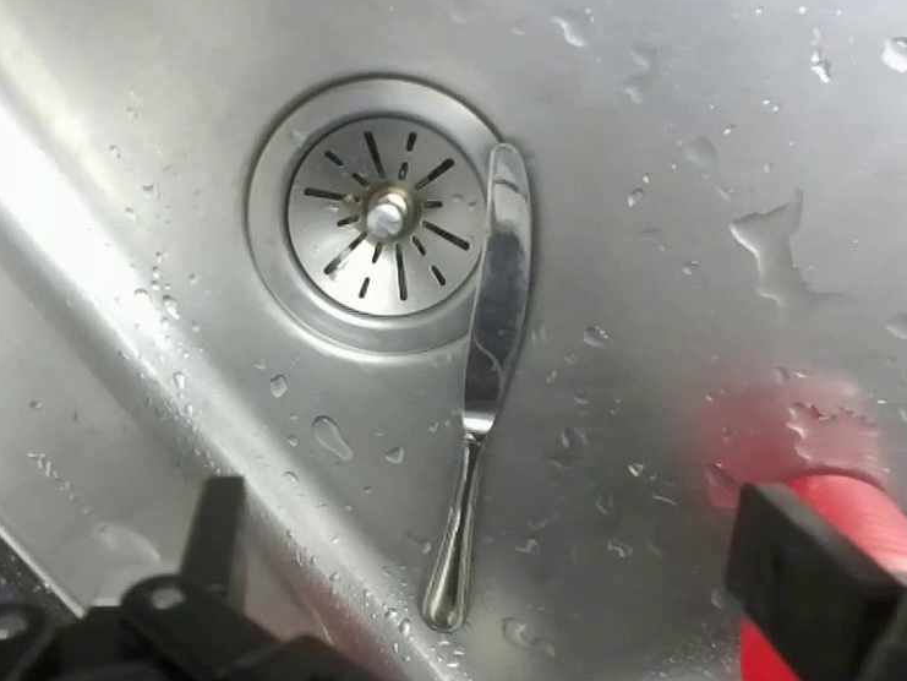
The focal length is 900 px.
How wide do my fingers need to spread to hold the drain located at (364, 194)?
Approx. 9.5 centimeters
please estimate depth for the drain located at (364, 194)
Approx. 35.7 centimeters
